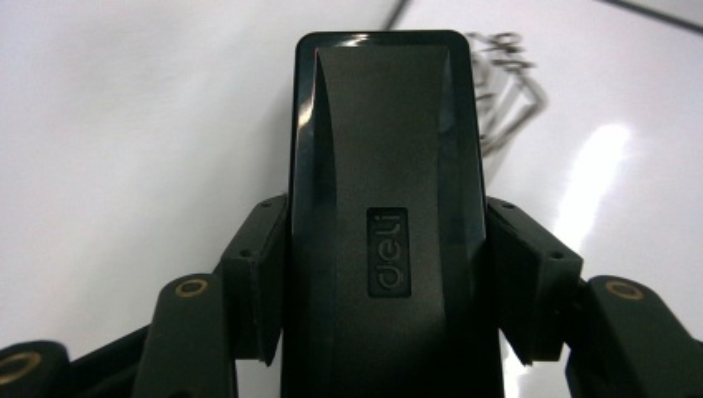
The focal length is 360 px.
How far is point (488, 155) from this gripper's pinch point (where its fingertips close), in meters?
0.04

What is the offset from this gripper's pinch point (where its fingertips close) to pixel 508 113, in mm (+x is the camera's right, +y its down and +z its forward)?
(45, -37, 12)

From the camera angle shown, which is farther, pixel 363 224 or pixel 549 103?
pixel 549 103

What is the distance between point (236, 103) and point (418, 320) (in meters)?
0.11

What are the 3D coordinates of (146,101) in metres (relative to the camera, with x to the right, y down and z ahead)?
(-0.081, -0.038, 0.141)

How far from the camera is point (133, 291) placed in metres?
0.12

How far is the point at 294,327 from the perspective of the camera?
0.242 feet

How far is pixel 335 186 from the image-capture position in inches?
3.14

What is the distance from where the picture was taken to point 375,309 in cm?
7.2

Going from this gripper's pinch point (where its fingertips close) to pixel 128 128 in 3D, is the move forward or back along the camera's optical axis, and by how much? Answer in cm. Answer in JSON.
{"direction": "forward", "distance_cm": 2.5}

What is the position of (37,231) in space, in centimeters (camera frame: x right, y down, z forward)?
(-11.5, 1.2, 13.0)

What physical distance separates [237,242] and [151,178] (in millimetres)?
82

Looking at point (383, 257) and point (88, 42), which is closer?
point (383, 257)

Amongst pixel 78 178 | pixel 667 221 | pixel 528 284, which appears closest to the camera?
pixel 528 284

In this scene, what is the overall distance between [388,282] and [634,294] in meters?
0.04

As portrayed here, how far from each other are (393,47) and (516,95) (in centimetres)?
6.2

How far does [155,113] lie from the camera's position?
139 millimetres

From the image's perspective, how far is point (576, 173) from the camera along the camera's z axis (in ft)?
0.39

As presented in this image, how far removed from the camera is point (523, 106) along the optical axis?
0.13 meters

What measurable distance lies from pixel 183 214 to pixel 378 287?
0.283 feet

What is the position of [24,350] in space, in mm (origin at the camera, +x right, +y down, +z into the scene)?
(-48, 22, 52)

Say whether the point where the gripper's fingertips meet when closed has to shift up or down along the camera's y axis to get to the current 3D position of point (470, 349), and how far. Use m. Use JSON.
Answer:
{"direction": "down", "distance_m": 0.022}

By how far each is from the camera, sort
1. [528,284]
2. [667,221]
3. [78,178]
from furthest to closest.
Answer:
[78,178] → [667,221] → [528,284]

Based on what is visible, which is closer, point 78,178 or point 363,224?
point 363,224

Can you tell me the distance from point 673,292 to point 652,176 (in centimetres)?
3.7

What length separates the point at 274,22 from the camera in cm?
14.7

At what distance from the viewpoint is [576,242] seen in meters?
0.11
